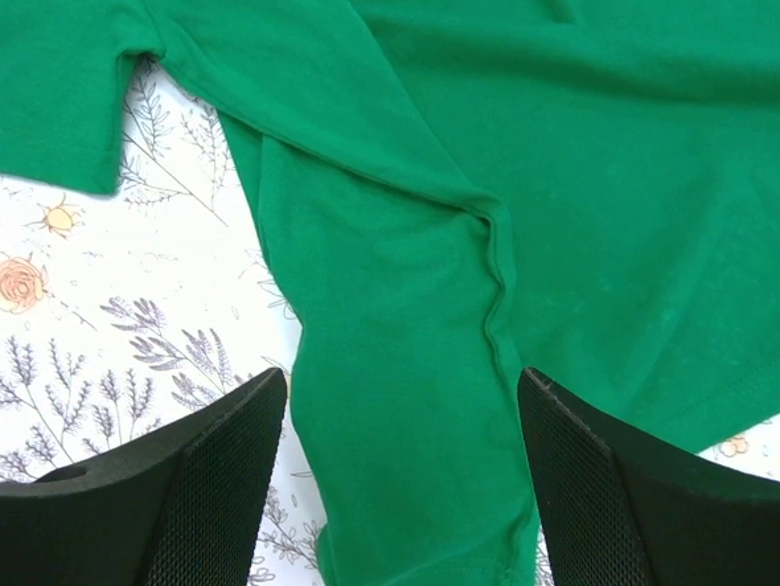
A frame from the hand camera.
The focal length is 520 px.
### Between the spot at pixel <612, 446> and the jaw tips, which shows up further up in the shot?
the jaw tips

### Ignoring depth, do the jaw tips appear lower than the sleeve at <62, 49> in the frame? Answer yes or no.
yes

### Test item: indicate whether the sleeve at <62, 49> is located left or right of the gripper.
left

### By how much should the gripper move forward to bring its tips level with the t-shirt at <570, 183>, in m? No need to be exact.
0.13 meters

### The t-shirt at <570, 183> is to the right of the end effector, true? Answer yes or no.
yes

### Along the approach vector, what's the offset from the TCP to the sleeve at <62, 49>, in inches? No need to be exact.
7 inches

